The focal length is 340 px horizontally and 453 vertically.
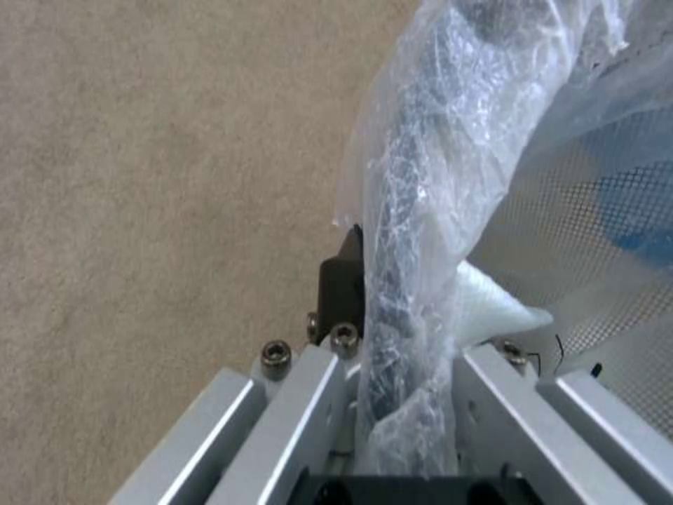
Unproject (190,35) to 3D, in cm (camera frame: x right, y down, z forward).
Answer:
(-23.5, -26.3, 54.1)

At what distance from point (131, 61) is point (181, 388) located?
1.234 ft

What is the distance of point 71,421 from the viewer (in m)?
0.345

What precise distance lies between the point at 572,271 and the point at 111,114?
548 mm

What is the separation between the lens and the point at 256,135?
0.502 meters

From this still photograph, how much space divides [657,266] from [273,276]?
0.360 metres

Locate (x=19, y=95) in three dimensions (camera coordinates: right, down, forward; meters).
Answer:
(-0.428, -0.161, 0.454)

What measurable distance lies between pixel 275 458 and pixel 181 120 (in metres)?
0.502

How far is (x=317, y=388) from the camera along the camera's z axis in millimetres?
79

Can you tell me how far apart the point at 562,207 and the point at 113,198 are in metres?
0.476

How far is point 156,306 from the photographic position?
15.65 inches

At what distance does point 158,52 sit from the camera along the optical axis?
0.519 metres

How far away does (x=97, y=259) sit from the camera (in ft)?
1.310

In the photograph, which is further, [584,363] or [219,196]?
[219,196]

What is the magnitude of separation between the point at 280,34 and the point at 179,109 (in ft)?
0.651

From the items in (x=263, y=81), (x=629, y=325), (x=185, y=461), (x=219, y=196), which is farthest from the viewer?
(x=263, y=81)

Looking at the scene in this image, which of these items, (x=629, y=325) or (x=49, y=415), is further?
(x=49, y=415)

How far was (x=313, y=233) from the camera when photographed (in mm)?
468

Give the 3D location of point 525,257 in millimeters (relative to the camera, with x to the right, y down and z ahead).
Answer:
(126, 2, 229)

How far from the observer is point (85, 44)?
50.0 centimetres

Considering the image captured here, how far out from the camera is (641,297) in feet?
0.628

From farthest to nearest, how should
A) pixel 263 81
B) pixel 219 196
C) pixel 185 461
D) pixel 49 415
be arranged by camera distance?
pixel 263 81 > pixel 219 196 > pixel 49 415 > pixel 185 461

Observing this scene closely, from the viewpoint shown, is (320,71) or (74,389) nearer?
(74,389)
